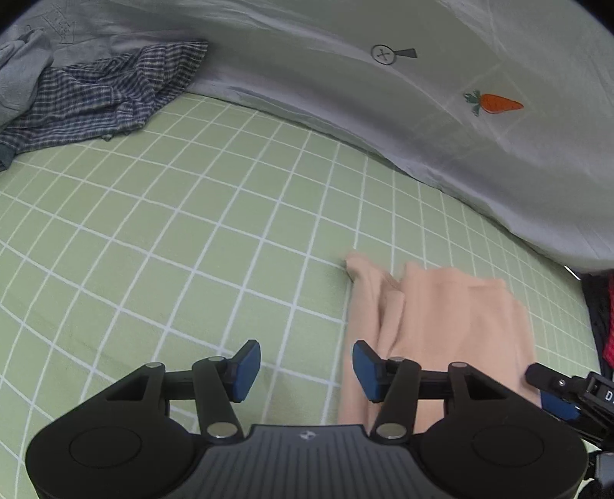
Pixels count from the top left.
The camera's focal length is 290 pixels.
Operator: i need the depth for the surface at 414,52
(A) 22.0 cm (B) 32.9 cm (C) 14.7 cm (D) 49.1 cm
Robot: A
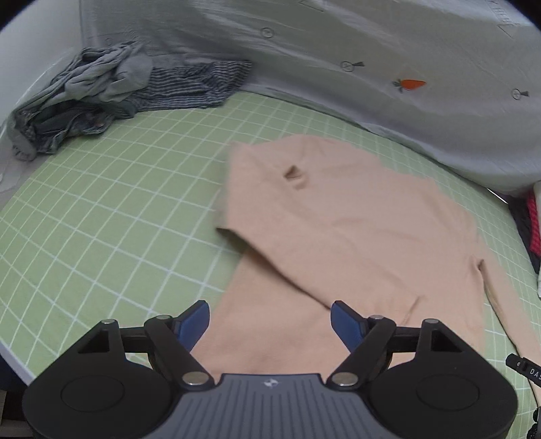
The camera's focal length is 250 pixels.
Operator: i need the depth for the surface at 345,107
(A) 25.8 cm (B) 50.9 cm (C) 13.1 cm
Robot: B
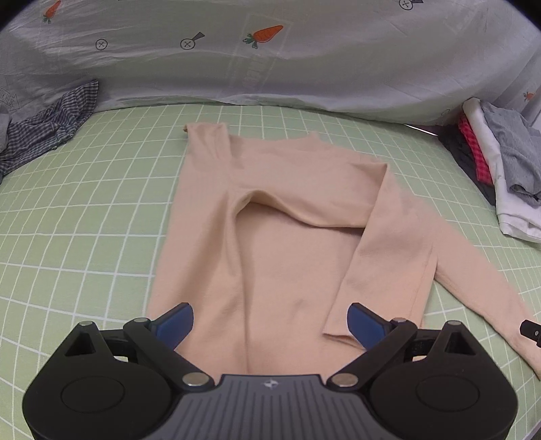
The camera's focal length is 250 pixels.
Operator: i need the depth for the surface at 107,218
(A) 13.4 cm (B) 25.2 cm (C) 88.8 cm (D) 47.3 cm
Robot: B
